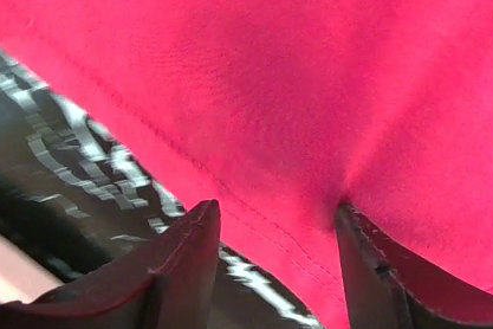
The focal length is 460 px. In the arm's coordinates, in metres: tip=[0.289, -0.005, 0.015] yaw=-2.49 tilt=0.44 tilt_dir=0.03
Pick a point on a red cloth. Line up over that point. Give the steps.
Red cloth: at (422, 47)
Going straight down, the gripper lands at: (288, 198)
Offset right in the image ≈ 0.034 m
Offset up in the image ≈ 0.058 m
Image right, in the arm's axes = (cos(yaw), sin(yaw)) = (cos(-2.49), sin(-2.49)) = (-0.795, -0.606)
Image up, in the arm's axes = (-sin(yaw), cos(yaw)) = (0.606, -0.795)
Move = offset right · image right + offset up · image up = 0.034 · (-0.795, -0.606) + 0.058 · (0.606, -0.795) = (0.008, -0.067) m
Goal = tip + move = (0.289, -0.005) + (0.008, -0.067) = (0.297, -0.072) m
Distance to move = √(0.008² + (-0.067)²) = 0.067 m
Lined up before the move (within 0.02 m)? 0.067 ≥ 0.02, so no
